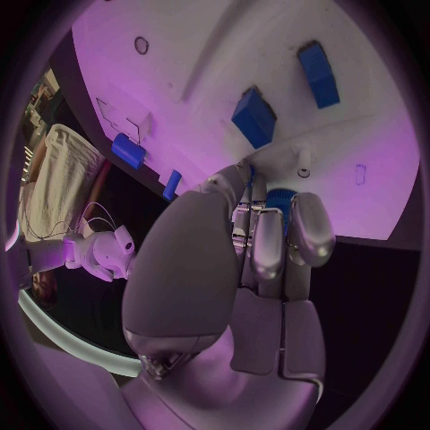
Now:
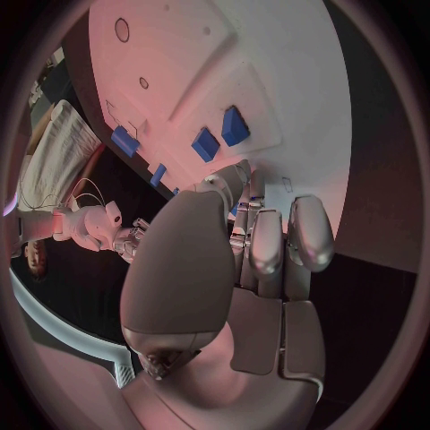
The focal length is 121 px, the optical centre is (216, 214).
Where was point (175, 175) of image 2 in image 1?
[193, 182]
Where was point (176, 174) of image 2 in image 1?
[194, 180]
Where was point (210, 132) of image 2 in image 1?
[260, 98]
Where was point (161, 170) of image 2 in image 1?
[175, 179]
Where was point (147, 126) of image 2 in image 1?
[152, 122]
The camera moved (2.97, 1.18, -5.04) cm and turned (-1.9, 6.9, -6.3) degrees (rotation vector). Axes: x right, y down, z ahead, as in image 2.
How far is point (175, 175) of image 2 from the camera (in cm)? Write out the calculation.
Same point in image 1: (193, 182)
Lens distortion: too large to triangulate
Depth ≈ 24.3 cm
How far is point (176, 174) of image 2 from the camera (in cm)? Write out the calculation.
Same point in image 1: (194, 180)
Lens distortion: too large to triangulate
Depth ≈ 23.7 cm
